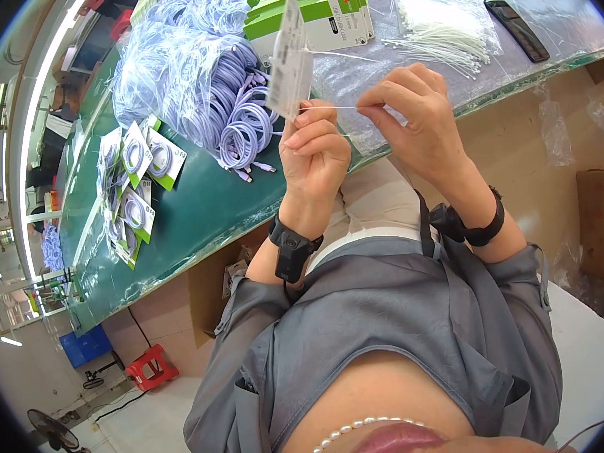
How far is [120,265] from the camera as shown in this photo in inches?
25.32

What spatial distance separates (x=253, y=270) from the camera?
35.5 cm

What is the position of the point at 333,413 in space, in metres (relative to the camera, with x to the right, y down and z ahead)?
(0.024, 0.155, 0.144)

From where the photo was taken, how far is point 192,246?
19.48 inches

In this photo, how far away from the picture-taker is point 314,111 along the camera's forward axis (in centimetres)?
21.1

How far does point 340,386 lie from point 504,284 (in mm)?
233

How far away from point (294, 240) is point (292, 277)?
5.7 centimetres

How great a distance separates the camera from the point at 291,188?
0.27m

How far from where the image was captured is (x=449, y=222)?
255 millimetres

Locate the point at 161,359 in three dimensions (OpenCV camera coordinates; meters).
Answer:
(-1.502, 1.416, 1.825)

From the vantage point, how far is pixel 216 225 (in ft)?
1.51

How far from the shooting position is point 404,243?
14.83 inches

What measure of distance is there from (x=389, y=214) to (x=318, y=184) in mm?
255

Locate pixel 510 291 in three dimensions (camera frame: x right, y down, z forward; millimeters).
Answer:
(249, 81, 186)

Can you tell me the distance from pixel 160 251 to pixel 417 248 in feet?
2.00

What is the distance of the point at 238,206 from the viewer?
431 millimetres
